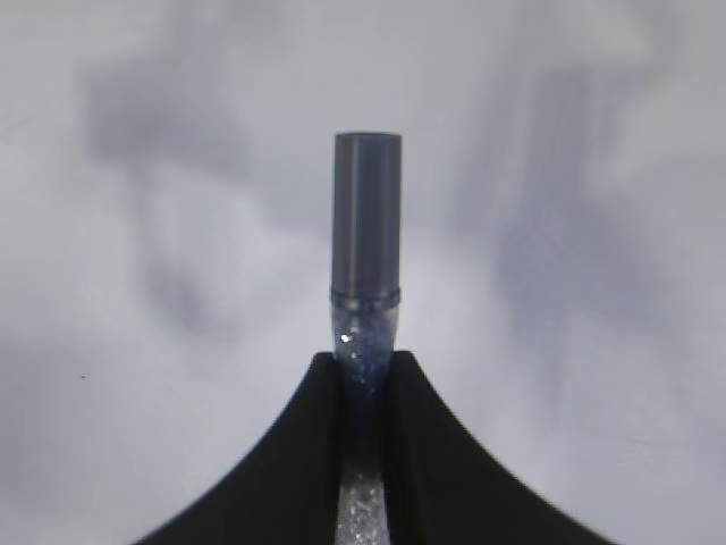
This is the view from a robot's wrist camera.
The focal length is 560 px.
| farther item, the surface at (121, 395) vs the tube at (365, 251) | the surface at (121, 395) |
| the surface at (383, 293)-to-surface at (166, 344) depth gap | 3 inches |
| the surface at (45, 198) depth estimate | 6 inches |
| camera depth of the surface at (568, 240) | 7 inches |
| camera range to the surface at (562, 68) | 6 inches |
